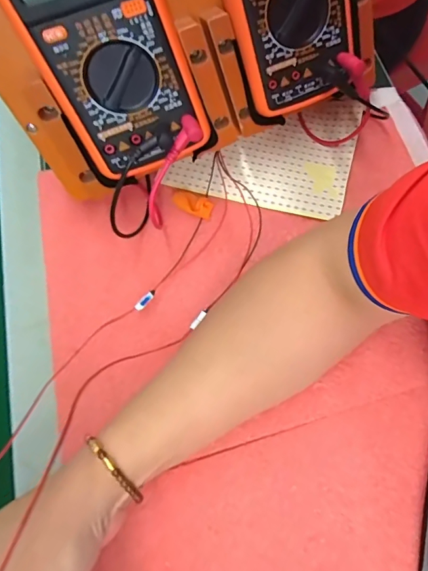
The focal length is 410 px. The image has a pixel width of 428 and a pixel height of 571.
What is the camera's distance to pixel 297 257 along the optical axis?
26.1cm

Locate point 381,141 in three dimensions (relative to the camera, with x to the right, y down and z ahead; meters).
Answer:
(0.155, -0.133, 0.346)

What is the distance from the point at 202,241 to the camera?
1.155 feet

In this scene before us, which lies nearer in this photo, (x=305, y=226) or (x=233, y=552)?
(x=233, y=552)

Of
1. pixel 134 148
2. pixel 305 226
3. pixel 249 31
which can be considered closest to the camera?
pixel 249 31

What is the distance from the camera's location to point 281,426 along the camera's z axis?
1.006ft

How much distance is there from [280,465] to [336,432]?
0.148 feet

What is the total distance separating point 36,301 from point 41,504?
0.178 meters

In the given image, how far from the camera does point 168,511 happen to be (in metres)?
0.307

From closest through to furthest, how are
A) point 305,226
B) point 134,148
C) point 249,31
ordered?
1. point 249,31
2. point 134,148
3. point 305,226

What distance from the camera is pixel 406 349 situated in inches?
11.95

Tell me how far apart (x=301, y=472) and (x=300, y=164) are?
24.7 centimetres

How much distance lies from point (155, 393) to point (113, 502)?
59 millimetres

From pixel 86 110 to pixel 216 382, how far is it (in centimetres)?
19.3

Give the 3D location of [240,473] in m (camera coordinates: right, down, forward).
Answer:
(0.022, 0.128, 0.302)

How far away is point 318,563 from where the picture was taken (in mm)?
282

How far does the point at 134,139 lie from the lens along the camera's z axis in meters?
0.290

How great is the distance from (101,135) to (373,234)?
0.192m

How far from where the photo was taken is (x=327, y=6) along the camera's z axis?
25.4 centimetres

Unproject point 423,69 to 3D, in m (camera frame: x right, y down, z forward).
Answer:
(0.414, -0.426, 0.712)

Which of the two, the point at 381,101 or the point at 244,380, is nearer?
the point at 244,380

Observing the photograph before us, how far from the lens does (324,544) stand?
285 mm

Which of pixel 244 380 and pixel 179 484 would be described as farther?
pixel 179 484
